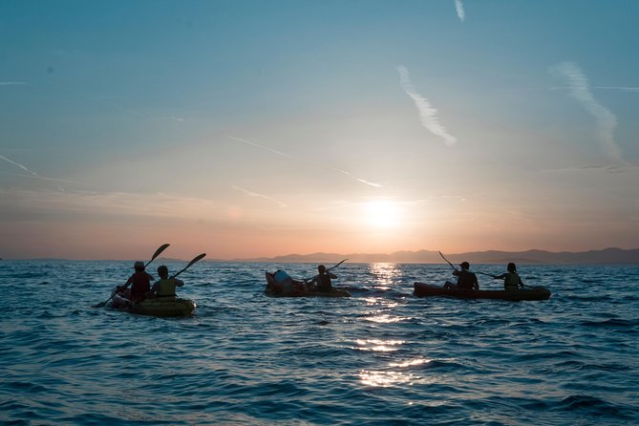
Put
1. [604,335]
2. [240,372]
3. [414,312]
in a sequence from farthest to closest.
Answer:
[414,312]
[604,335]
[240,372]

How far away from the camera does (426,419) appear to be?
8594 mm

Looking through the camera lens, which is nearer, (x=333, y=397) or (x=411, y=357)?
(x=333, y=397)

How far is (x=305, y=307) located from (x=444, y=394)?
17052 millimetres

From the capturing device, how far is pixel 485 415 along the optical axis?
879 cm

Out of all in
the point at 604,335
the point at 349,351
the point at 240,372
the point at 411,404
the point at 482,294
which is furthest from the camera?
the point at 482,294

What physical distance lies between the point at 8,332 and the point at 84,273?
65813 mm

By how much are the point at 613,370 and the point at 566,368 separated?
1035mm

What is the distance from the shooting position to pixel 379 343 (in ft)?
51.6

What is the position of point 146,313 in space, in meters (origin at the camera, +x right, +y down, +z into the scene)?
(-6.97, 4.06, 21.67)

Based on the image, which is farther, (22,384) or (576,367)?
(576,367)

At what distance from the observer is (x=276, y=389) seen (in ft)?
34.1

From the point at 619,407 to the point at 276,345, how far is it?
8874 millimetres

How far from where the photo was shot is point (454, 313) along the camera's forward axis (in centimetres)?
2389

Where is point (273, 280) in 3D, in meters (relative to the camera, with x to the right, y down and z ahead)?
(-2.80, 4.11, 32.81)

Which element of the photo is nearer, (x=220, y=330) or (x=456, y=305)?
(x=220, y=330)

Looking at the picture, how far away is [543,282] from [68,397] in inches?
2330

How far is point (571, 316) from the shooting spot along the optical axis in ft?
77.0

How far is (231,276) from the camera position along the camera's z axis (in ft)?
237

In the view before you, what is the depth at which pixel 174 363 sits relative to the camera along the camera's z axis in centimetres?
1293

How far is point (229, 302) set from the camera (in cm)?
2991

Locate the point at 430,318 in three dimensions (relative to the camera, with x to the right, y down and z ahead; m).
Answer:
(4.56, 4.34, 22.11)

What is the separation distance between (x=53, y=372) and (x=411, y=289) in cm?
3334
